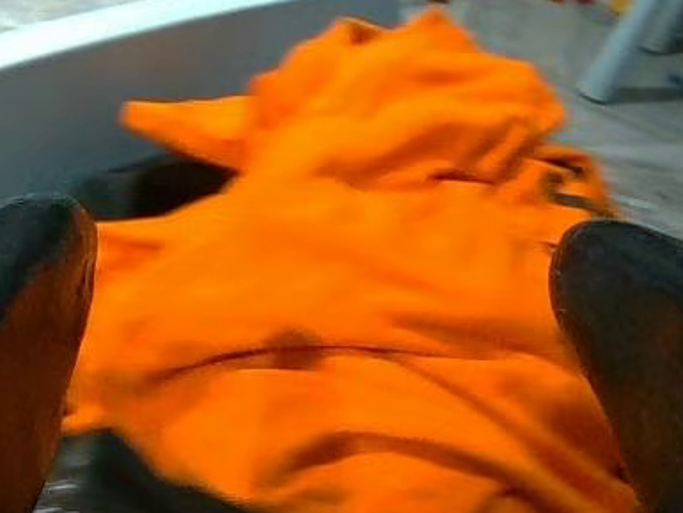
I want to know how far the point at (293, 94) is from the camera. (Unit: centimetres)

Roughly 26.0 cm.

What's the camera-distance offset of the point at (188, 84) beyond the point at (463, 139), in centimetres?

The point at (188, 84) sits 9.5 cm further back.

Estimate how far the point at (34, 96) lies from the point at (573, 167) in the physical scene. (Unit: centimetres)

Around 21.5 cm.

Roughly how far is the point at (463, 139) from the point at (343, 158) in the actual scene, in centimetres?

About 4.3 cm, straight-line.

